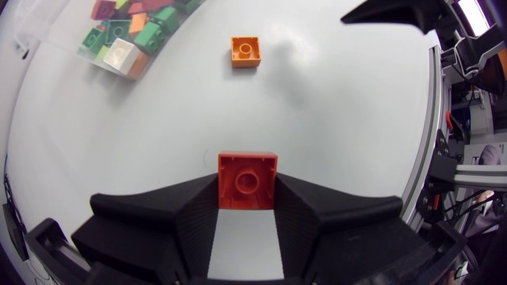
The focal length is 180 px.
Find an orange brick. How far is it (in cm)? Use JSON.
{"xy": [246, 52], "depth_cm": 18.6}
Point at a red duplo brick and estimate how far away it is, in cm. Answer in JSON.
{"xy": [247, 181], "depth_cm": 10.0}
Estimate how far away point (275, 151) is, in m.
0.200
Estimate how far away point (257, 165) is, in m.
0.100
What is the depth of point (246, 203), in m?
0.099
